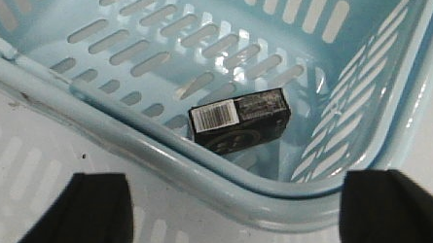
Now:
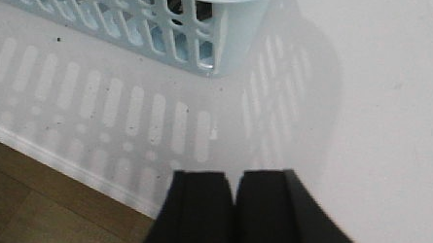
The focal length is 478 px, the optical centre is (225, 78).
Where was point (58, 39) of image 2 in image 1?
[84, 156]
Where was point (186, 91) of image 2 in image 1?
[212, 231]
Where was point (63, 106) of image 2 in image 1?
hidden
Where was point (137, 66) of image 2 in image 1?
[163, 195]
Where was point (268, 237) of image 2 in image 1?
on the gripper
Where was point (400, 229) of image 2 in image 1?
out of view
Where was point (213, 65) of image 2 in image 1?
hidden
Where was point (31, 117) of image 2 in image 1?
out of view
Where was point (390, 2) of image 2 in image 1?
out of view
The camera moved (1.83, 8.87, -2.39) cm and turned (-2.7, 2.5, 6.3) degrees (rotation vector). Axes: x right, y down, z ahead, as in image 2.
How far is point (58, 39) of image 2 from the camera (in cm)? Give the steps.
In image 1: (84, 156)
Lens distortion: small
Corrected for the turn = (84, 156) rotated by (2.7, -2.5, -6.3) degrees = (70, 150)
Shift in y = 150 − 39 = 111 px
Pixels from centre = 150 − 78 = 72 px
Depth = (focal length × move down − pixels from centre × move ahead) / shift = (478 × 8.87 − 72 × (-2.39)) / 111 = (4239.86 − (-172.08)) / 111 = 4411.94 / 111 = 39.7 cm
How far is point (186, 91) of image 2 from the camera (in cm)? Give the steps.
In image 1: (212, 231)
Lens distortion: small
Corrected for the turn = (212, 231) rotated by (2.7, -2.5, -6.3) degrees = (207, 208)
Shift in y = 208 − 91 = 117 px
Pixels from centre = 208 − 78 = 130 px
Depth = (focal length × move down − pixels from centre × move ahead) / shift = (478 × 8.87 − 130 × (-2.39)) / 117 = (4239.86 − (-310.7)) / 117 = 4550.56 / 117 = 38.9 cm
